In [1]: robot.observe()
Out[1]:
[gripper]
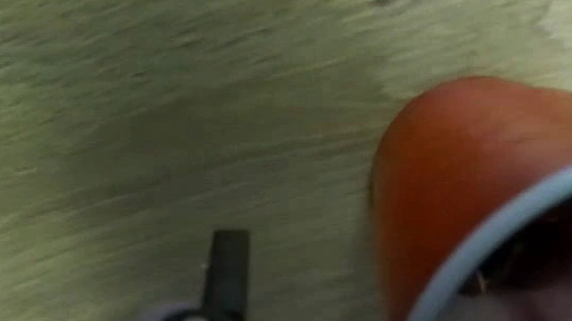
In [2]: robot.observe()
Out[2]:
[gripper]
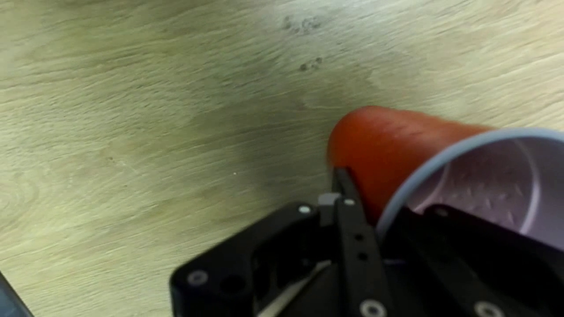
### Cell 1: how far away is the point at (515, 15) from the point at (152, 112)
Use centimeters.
Around 11.2 cm, point to point.

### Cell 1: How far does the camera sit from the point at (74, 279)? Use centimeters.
It's 25.1 cm away.

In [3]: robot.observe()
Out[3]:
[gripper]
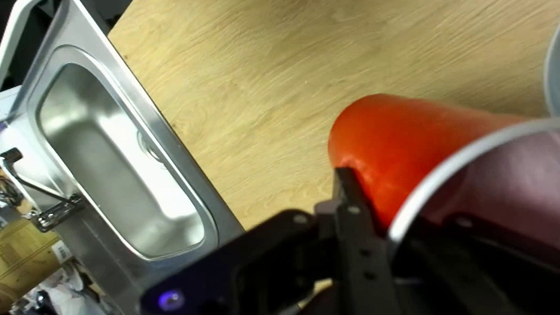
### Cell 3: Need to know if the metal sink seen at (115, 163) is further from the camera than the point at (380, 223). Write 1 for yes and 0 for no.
1

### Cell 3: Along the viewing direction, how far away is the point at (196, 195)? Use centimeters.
It's about 63.7 cm away.

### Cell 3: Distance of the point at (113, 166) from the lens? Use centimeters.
Its depth is about 75.6 cm.

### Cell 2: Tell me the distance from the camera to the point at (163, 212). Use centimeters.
Its depth is about 28.7 cm.

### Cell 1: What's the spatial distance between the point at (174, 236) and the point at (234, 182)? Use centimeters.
Roughly 2.7 cm in a straight line.

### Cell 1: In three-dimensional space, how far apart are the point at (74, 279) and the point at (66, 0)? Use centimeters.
About 9.0 cm, straight-line.

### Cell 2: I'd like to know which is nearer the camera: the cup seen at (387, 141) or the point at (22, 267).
I'd say the cup seen at (387, 141).

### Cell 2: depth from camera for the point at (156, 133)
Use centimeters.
It's about 26.0 cm away.

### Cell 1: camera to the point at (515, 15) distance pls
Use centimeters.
23.3 cm, roughly.

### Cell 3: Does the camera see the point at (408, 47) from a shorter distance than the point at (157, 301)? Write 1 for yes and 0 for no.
0

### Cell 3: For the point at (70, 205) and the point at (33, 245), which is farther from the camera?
The point at (33, 245) is farther.

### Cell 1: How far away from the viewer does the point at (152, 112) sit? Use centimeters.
The point at (152, 112) sits about 23.5 cm away.

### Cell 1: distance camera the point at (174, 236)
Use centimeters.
24.8 cm.

